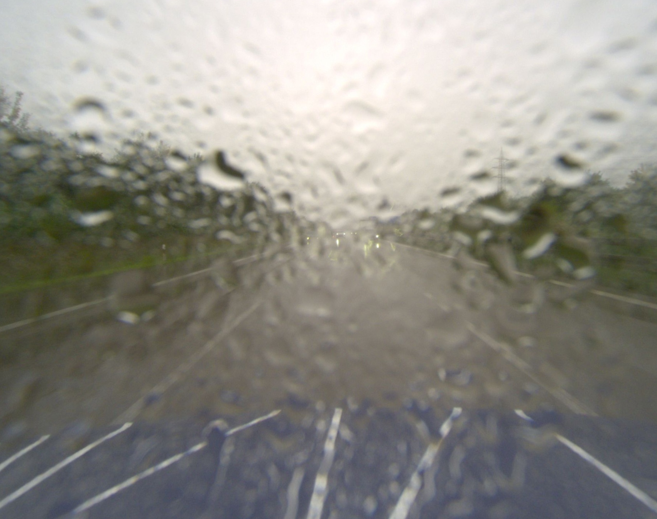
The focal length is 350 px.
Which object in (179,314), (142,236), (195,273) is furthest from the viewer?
(142,236)

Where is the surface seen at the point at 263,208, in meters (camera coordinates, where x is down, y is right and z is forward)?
(-10.97, -13.41, 73.41)

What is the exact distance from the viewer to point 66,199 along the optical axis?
22.7 meters

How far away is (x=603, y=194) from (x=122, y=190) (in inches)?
2157

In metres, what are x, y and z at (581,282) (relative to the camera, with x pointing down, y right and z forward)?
(0.61, 6.97, 9.48)

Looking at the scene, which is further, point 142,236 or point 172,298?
point 142,236

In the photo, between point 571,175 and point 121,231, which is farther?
point 571,175

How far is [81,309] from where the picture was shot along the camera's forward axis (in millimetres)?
8299

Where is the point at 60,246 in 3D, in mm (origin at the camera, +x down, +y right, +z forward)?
(-725, -13155, 17766)

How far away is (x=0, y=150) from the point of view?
16153 mm

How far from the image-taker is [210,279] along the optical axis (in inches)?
502

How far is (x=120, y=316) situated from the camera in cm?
750

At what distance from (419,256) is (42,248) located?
1860 cm

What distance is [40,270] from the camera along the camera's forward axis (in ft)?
49.1

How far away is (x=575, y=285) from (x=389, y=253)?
13650 mm

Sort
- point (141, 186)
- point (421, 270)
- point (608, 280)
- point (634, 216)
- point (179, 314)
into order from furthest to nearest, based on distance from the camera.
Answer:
point (634, 216) > point (141, 186) > point (421, 270) > point (608, 280) > point (179, 314)

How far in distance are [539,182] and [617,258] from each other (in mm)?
56846

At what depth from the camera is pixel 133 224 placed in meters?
23.8

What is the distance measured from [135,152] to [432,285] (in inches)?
1269

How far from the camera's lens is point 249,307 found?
8.03m

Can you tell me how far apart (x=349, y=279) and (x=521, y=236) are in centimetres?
711

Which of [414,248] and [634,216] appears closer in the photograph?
[414,248]

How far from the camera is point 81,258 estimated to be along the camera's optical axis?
1781cm
